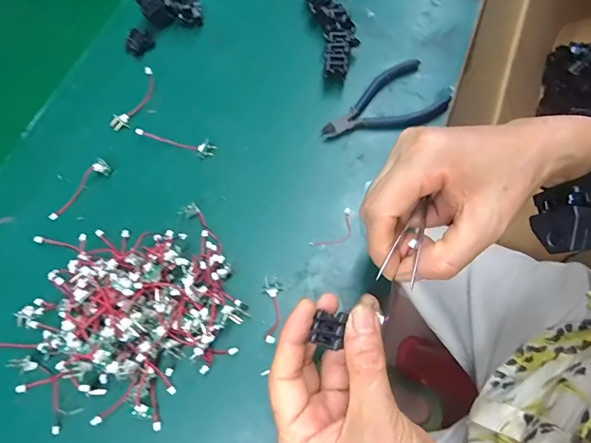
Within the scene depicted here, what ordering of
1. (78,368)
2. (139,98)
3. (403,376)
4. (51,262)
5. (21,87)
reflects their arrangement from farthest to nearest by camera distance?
(21,87)
(403,376)
(139,98)
(51,262)
(78,368)

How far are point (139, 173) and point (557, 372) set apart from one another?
1.325 feet

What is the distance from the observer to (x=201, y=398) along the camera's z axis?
0.289 meters

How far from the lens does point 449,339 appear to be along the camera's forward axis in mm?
562

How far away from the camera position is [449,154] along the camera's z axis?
0.202 meters

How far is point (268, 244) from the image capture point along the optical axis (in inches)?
12.78

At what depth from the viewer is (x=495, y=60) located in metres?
0.698

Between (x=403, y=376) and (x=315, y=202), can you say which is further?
(x=403, y=376)

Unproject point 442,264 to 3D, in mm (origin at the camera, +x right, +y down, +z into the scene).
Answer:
(81, 23, 215)

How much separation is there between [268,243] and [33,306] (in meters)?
0.181

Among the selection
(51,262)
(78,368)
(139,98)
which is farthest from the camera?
(139,98)

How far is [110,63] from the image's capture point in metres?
0.406

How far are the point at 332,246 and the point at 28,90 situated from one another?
1.223 m

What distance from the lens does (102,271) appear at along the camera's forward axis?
0.987ft

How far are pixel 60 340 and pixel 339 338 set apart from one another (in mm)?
205

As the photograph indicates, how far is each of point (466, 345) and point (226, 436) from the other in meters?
0.395

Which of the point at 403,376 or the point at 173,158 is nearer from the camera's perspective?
the point at 173,158

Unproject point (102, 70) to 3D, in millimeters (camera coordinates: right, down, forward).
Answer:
(-187, -148, 405)

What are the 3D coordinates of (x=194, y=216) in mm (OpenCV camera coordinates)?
(-81, -5, 336)

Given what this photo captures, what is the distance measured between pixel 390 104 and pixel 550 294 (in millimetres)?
323

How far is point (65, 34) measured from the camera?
1197mm

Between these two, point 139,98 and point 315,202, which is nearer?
point 315,202

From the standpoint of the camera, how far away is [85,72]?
0.408 metres
